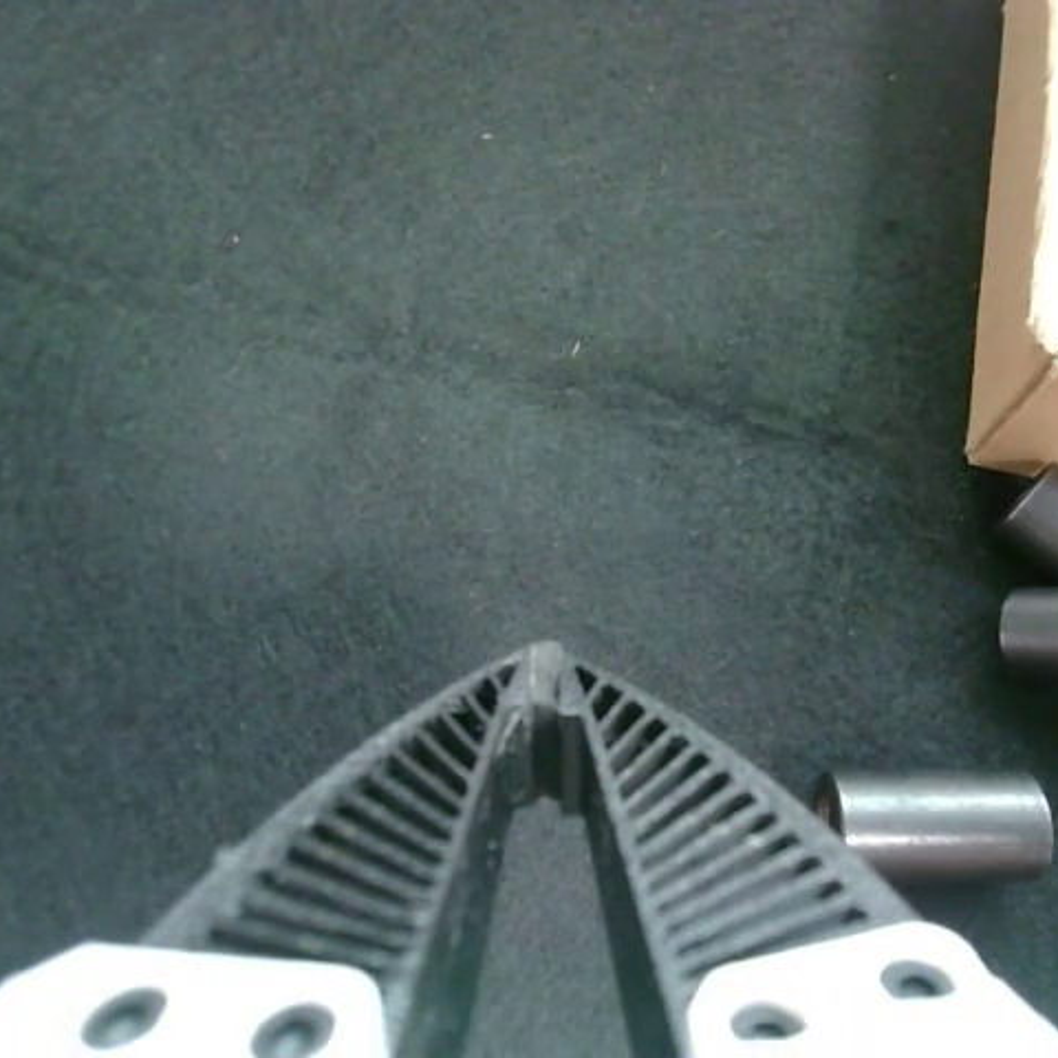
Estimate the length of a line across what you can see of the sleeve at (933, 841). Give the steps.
Actual size ≈ 1.8 cm
Edge pixels: (933, 878), (935, 775)
Size in the image = √((935 - 933)² + (878 - 775)²) = 103 px
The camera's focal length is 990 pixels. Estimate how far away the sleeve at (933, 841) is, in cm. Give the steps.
Depth = focal length × actual size / size in the image = 990 × 1.8 / 103 = 17.3 cm
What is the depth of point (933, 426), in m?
0.223
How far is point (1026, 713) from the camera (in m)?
0.197
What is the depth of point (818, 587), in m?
0.206
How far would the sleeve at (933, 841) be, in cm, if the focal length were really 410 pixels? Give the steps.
Depth = focal length × actual size / size in the image = 410 × 1.8 / 103 = 7.2 cm
